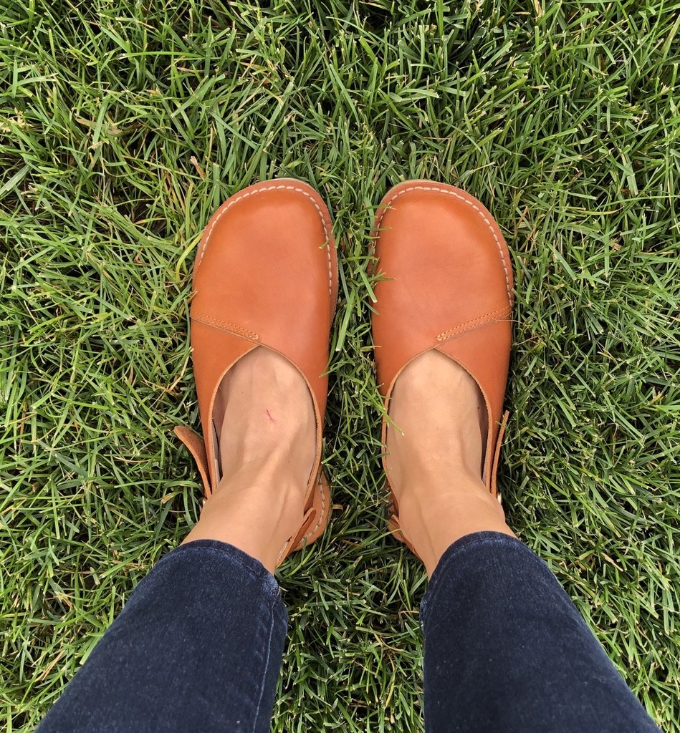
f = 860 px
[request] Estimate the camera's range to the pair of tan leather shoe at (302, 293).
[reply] The camera is separated from the pair of tan leather shoe at (302, 293) by 582mm.
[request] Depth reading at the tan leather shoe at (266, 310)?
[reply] Looking through the camera, the tan leather shoe at (266, 310) is about 589mm away.
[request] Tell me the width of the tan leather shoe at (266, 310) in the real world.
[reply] The tan leather shoe at (266, 310) is approximately 96mm in width.
